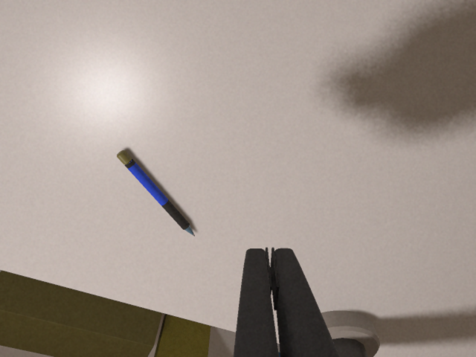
Question: left or right of the gripper, the pen?
Answer: Left

Question: The spot at <434, 122>, left or right of the fingertips, and how much? In cm, please.
Answer: Right: 11.7 centimetres

Question: Give me the depth of the spot at <174, 16>. In cm, please.
Answer: 15.0 centimetres

Question: Does the end effector need a leftward or rightward shift to align with the spot at <13, 247>?
Answer: Left

Question: How far to the left or right of where the gripper is pointing is the spot at <174, 16>? In cm, please.
Answer: Left: 4.7 centimetres

